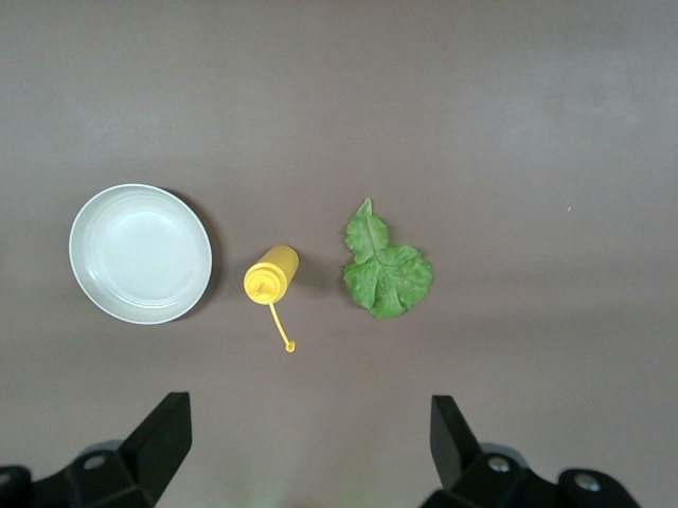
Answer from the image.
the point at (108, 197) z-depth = 0.557 metres
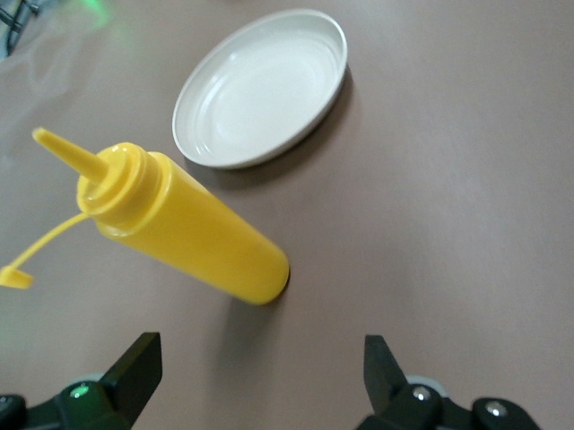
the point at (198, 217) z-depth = 0.174 metres
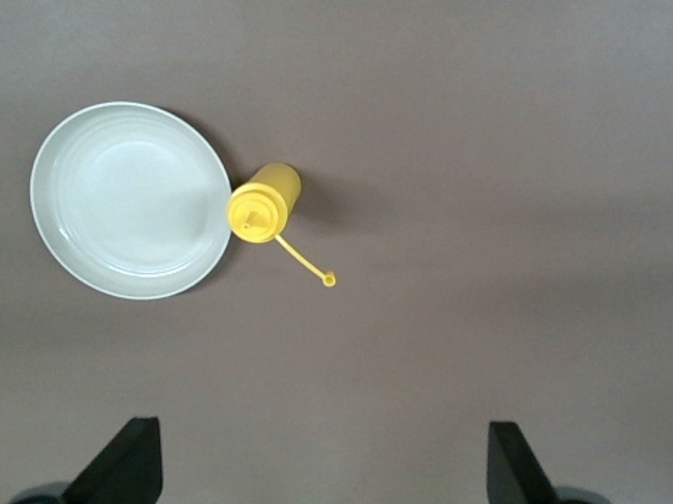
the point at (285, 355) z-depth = 0.625 metres
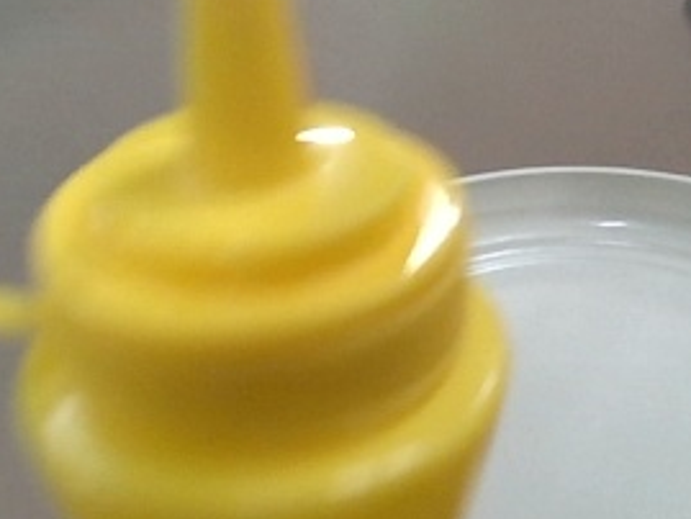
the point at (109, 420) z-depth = 0.077 metres
